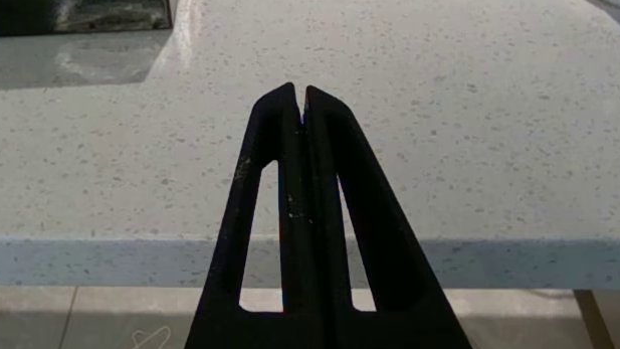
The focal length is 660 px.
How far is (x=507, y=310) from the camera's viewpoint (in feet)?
4.12

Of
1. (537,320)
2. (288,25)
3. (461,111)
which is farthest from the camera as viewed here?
(537,320)

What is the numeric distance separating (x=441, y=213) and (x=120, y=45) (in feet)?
0.76

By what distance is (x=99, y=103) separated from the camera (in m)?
0.38

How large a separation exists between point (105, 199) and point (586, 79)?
0.28m

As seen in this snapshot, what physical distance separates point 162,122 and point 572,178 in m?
0.22

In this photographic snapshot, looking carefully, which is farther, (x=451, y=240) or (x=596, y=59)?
(x=596, y=59)

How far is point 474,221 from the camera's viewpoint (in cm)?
32.1

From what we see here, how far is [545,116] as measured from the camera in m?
0.38

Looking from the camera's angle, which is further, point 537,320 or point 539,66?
point 537,320

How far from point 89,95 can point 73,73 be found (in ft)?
0.08

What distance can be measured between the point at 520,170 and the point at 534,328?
97.6cm

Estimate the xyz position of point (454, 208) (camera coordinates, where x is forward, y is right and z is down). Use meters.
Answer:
(0.326, 0.069, 0.016)

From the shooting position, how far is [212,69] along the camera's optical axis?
405 millimetres

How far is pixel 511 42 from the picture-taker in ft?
1.40

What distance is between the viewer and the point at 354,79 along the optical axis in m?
0.40

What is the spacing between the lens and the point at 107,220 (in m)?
0.31

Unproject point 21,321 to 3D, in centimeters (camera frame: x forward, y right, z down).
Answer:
(121.7, -55.5, 28.2)

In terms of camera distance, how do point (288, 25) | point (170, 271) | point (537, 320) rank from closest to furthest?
point (170, 271) < point (288, 25) < point (537, 320)

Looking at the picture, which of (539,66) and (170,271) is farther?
(539,66)

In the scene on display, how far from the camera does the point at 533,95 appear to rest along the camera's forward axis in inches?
15.31

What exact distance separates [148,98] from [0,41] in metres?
0.12

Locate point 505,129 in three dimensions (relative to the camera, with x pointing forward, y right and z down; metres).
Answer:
(0.369, 0.106, -0.025)
